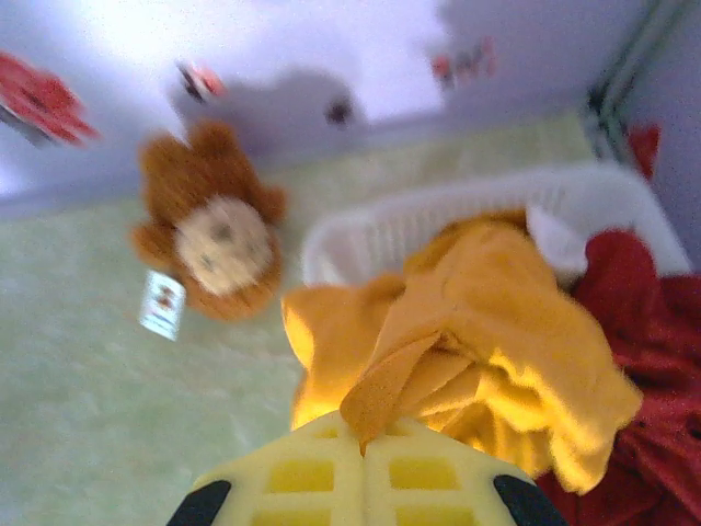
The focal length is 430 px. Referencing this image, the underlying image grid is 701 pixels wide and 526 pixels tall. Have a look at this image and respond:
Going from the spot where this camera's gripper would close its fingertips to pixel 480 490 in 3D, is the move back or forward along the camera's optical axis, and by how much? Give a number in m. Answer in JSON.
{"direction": "back", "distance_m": 0.033}

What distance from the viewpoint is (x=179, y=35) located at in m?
0.361

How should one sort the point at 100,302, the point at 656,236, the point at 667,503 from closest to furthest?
the point at 667,503
the point at 656,236
the point at 100,302

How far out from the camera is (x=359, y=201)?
1.489 ft

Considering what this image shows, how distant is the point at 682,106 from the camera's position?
40.9 centimetres

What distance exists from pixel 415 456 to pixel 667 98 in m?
0.509

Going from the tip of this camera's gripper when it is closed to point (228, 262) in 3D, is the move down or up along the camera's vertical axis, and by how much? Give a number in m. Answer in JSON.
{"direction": "up", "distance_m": 0.037}

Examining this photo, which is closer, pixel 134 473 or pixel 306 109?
pixel 134 473

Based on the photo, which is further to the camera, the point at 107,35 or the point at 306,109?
the point at 306,109

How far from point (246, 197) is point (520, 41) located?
12.24 inches

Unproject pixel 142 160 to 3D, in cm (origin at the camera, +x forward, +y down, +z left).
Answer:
(39.5, -9.6, 19.6)

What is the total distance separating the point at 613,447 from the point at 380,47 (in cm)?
37.8

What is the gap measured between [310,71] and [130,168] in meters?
0.246

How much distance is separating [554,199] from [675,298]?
106 millimetres

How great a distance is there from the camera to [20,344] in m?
0.430

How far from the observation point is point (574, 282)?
0.270 meters

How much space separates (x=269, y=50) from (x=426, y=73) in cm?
16.1

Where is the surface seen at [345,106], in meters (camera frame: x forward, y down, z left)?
(0.466, -0.171, 0.009)

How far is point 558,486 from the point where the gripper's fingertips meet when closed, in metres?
0.230

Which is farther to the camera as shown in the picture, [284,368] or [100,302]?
[100,302]

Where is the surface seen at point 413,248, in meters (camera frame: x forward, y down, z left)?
(0.363, -0.013, -0.051)

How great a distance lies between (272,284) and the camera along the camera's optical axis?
0.392 meters

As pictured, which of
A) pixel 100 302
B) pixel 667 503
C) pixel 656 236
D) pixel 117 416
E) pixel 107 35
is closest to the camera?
pixel 667 503

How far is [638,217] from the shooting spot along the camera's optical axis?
0.314 m

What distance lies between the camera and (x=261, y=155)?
497 millimetres

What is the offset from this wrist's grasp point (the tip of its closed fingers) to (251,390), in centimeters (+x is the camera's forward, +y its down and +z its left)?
(29.9, 8.0, 9.6)

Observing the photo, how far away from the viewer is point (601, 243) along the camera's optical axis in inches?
10.79
